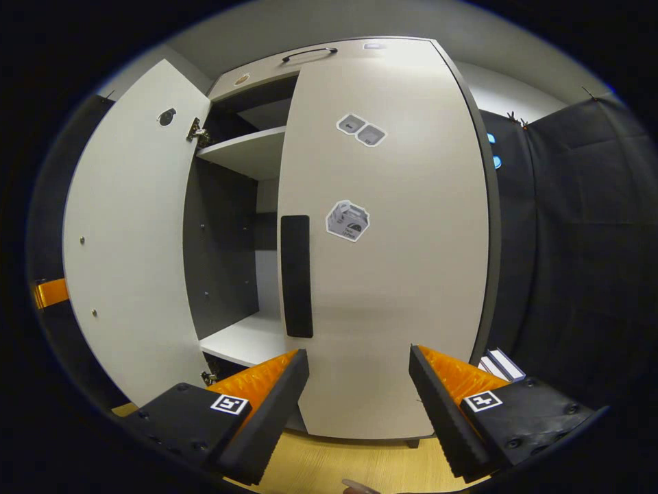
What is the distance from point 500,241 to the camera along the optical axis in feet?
0.65

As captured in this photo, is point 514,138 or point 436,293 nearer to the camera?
point 436,293

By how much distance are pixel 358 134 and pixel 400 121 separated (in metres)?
0.06

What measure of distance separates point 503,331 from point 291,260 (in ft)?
3.47

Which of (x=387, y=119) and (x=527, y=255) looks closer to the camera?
(x=387, y=119)

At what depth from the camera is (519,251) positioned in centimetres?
68.6

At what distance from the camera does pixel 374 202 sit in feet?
0.77

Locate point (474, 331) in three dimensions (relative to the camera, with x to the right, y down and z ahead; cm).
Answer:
(17.9, 12.0, 21.0)

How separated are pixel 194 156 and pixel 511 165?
1166 mm

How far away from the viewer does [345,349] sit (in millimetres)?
247

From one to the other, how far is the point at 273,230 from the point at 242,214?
0.326 ft

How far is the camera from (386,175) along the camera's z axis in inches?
9.01

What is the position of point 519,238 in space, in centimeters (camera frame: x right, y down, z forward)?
(81.7, -5.0, 68.4)

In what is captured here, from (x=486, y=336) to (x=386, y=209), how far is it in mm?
224

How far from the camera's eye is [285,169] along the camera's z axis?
0.842 feet

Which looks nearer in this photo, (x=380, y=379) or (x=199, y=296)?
(x=380, y=379)

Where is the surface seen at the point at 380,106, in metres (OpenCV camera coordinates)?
(0.061, -0.210, 0.226)

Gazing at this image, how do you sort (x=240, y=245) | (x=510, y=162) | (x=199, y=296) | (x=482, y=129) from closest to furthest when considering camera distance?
(x=482, y=129), (x=199, y=296), (x=240, y=245), (x=510, y=162)

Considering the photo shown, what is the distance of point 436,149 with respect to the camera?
8.41 inches

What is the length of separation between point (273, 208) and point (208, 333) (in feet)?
1.31

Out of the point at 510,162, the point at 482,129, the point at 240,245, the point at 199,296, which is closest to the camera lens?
the point at 482,129

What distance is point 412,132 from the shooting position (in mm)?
219

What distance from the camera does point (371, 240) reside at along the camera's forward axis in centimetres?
23.5
